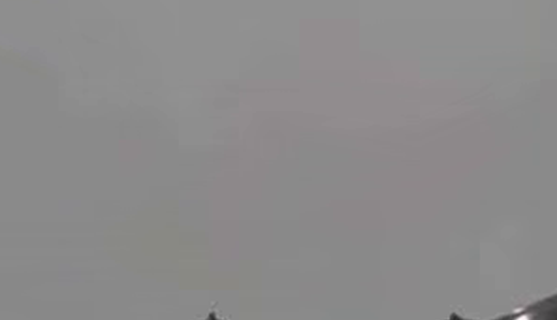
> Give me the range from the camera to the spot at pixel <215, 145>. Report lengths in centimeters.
Approximately 67.2 centimeters.
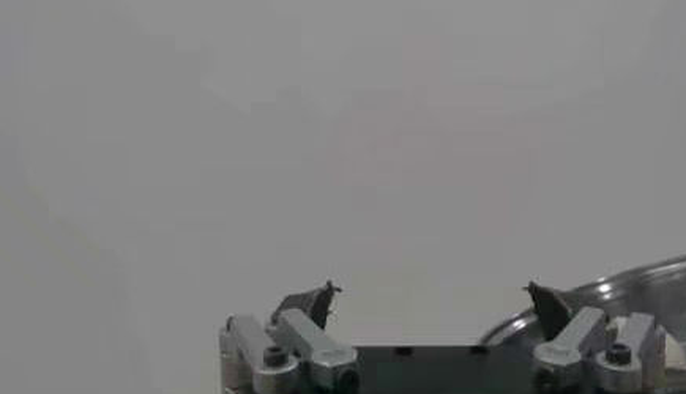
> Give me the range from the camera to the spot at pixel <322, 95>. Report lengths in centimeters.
Approximately 67.4 centimeters.
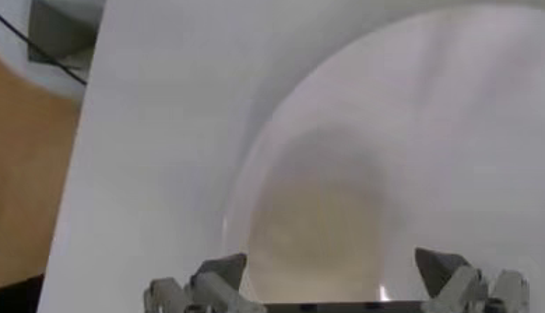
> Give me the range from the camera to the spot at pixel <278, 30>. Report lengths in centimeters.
Approximately 30.8 centimeters.
